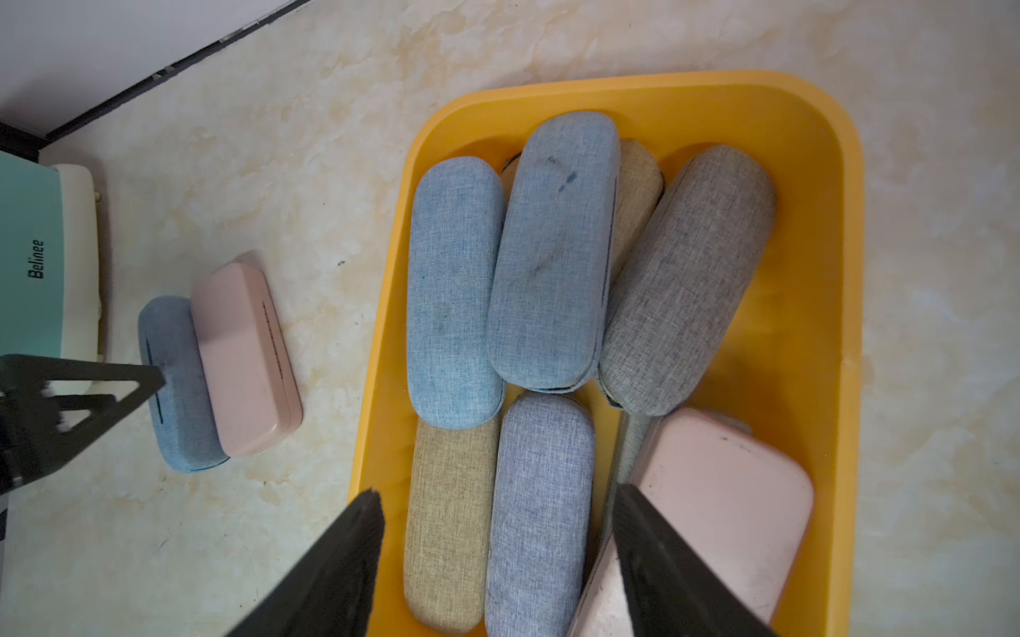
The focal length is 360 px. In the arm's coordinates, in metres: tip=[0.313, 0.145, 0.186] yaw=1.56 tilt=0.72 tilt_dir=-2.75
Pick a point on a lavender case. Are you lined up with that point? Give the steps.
Lavender case: pixel (541, 496)
Where the gripper would land if lowered straight down: (572, 438)
Error right in the image ≈ -0.020 m
Error up in the image ≈ -0.032 m
Image right, in the arm's axes = (cos(yaw), sin(yaw)) = (cos(1.56), sin(1.56)) = (0.011, 1.000)
Image up, in the arm's axes = (-sin(yaw), cos(yaw)) = (-1.000, 0.011)
Move = error right × image right + error up × image up = -0.020 × (0.011, 1.000) + (-0.032) × (-1.000, 0.011) = (0.032, -0.020) m
Target = tip + move = (0.313, 0.145) + (0.032, -0.020) = (0.345, 0.125) m
Distance to move = √(0.032² + (-0.020)²) = 0.038 m
Lined up (within 0.02 m)? 0.038 ≥ 0.02, so no
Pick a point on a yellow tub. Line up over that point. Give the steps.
Yellow tub: pixel (827, 275)
Where the gripper would land if lowered straight down: (572, 438)
Error right in the image ≈ 0.130 m
Error up in the image ≈ 0.080 m
Image right, in the arm's axes = (cos(yaw), sin(yaw)) = (cos(1.56), sin(1.56)) = (0.011, 1.000)
Image up, in the arm's axes = (-sin(yaw), cos(yaw)) = (-1.000, 0.011)
Move = error right × image right + error up × image up = 0.130 × (0.011, 1.000) + 0.080 × (-1.000, 0.011) = (-0.079, 0.131) m
Target = tip + move = (0.313, 0.145) + (-0.079, 0.131) = (0.234, 0.276) m
Distance to move = √((-0.079)² + 0.131²) = 0.153 m
Lined up before moving (within 0.02 m)? 0.153 ≥ 0.02, so no
